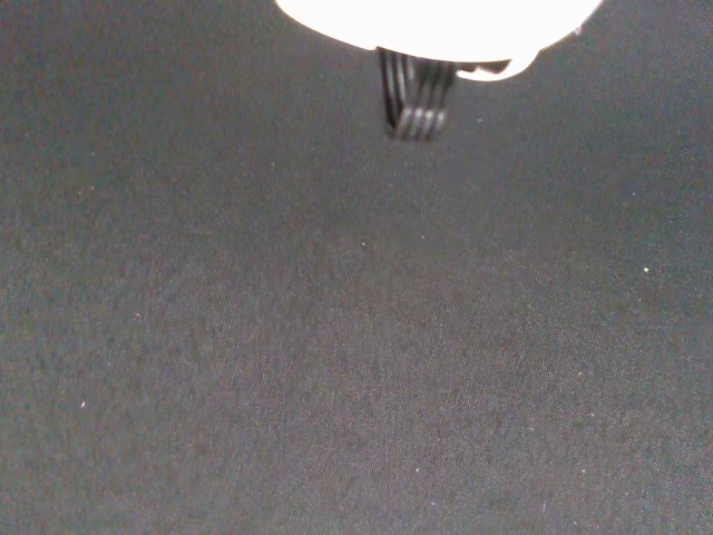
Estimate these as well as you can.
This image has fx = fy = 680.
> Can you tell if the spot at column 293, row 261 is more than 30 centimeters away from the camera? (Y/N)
N.
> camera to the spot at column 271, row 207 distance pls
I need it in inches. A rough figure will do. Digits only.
9
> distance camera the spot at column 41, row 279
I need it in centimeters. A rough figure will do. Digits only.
23
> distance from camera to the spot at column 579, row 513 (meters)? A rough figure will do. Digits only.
0.23
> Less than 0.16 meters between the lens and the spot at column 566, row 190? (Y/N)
N.
